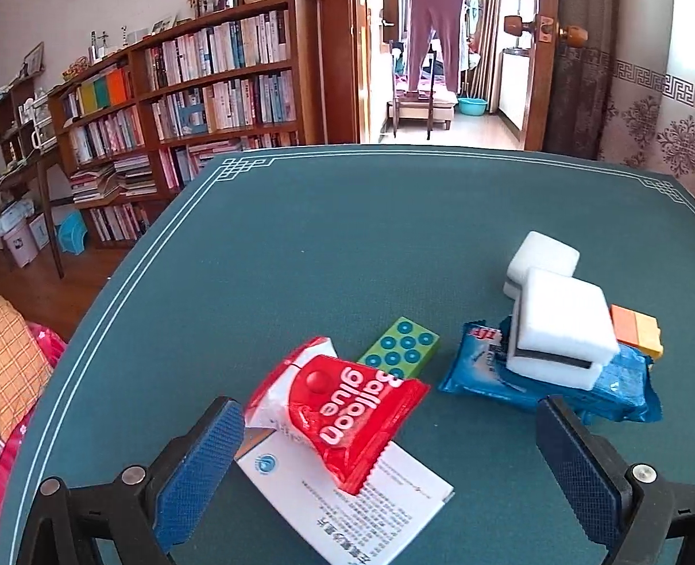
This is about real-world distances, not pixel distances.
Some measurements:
Compute the norm of the vector from the spot at pixel column 296, row 361 to the spot at pixel column 636, row 395.
approx 17 cm
Looking at this photo, what's the depth of the spot at pixel column 296, row 361?
Roughly 16 cm.
depth from camera for the spot at pixel column 575, row 405
14 cm or so.
Compare the spot at pixel column 692, row 254 with the spot at pixel column 329, row 385: which one is closer to the camera?
Closer: the spot at pixel column 329, row 385
camera-to-spot at pixel column 374, row 16 minus camera-to-spot at pixel column 165, row 265?
Looks like 182 cm.
How far away from the viewer does the spot at pixel column 636, row 395 sit?
It's roughly 12 cm from the lens.
Estimate how far the spot at pixel column 575, row 405 lies from the spot at pixel column 329, row 385 in the physical scene.
approx 12 cm
How far is the spot at pixel column 692, row 254 to the spot at pixel column 165, row 265?
Approximately 57 cm.
